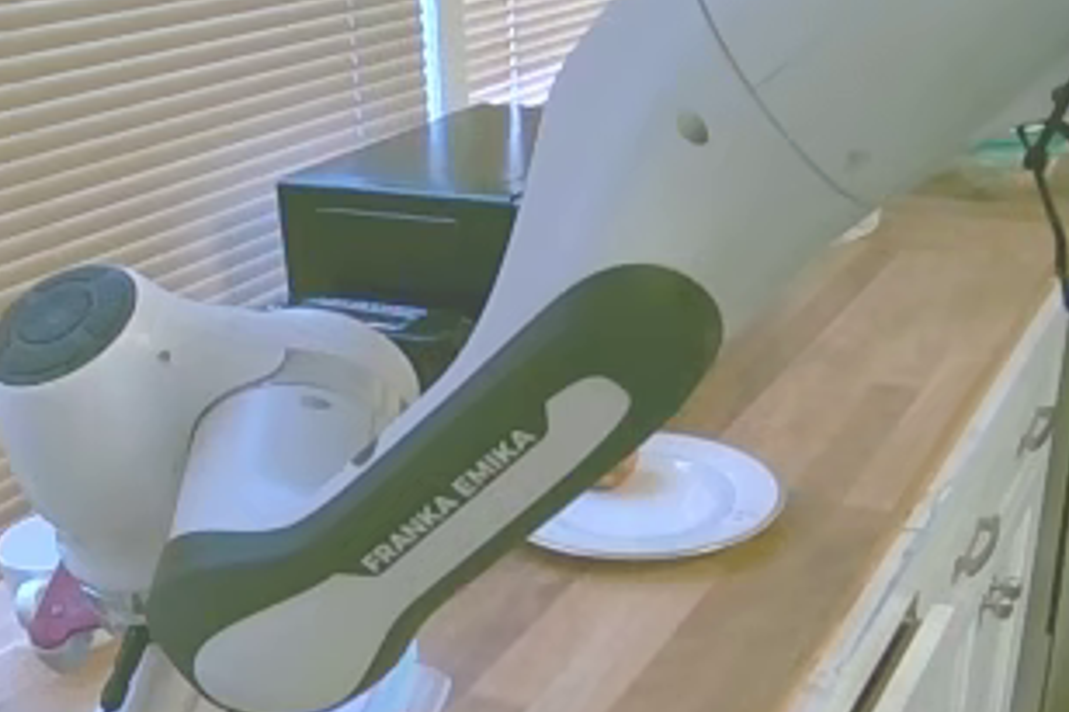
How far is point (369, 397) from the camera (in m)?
0.564
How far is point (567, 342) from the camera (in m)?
0.430
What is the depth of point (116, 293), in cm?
55.2
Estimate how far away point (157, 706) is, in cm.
64.2
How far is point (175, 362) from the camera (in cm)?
54.9
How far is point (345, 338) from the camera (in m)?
0.577
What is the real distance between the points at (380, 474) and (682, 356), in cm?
11.0
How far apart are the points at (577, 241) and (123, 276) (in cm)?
22.1
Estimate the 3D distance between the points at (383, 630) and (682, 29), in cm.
23.3
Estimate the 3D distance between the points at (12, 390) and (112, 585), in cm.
11.4
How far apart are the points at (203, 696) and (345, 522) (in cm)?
24.4
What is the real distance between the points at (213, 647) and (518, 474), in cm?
13.7
